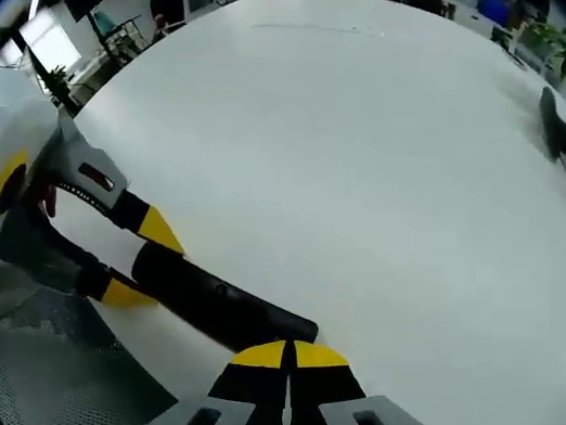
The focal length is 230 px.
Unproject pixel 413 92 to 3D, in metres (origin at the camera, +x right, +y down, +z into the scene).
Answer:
(0.153, -0.147, 0.213)

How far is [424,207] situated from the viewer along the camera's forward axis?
153 mm

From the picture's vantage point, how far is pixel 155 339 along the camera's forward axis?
0.14 meters

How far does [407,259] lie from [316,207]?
7.6 cm

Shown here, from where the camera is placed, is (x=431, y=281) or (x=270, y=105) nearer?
(x=431, y=281)

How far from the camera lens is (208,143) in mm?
217

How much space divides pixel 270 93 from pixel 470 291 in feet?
0.90

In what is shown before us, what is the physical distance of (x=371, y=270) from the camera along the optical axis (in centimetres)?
14.0

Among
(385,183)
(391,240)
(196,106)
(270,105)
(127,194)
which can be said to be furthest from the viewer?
(196,106)

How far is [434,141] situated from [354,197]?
11.1cm

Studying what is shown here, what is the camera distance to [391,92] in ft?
0.71

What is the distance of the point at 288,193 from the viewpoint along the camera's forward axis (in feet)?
0.58

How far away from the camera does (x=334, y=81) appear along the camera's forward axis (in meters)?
0.23

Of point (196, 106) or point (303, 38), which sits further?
point (303, 38)

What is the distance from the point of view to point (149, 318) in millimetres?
146

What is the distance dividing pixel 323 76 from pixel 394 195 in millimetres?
179

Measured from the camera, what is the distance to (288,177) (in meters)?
0.18

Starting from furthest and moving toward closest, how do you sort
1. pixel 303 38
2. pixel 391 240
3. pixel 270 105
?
pixel 303 38 > pixel 270 105 > pixel 391 240

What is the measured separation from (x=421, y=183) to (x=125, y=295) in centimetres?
24.0

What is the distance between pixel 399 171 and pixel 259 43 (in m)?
0.34

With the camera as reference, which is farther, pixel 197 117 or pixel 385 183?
pixel 197 117

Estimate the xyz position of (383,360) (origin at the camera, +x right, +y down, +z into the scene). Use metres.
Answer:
(0.063, 0.092, 0.112)

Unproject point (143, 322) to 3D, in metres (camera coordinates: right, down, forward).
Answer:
(-0.114, 0.087, 0.144)
